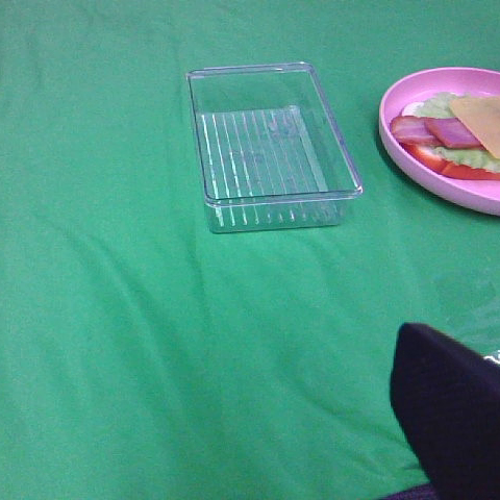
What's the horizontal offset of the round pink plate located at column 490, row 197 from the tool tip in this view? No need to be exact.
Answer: 27 cm right
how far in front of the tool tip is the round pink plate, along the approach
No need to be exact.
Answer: roughly 32 cm
